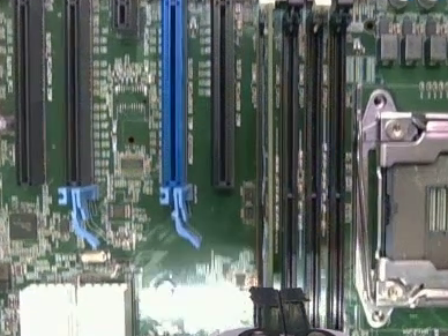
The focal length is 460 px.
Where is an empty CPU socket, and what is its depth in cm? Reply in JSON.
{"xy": [445, 209], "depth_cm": 19.8}
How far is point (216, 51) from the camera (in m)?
0.194
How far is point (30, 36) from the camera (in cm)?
19.1
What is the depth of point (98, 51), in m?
0.196
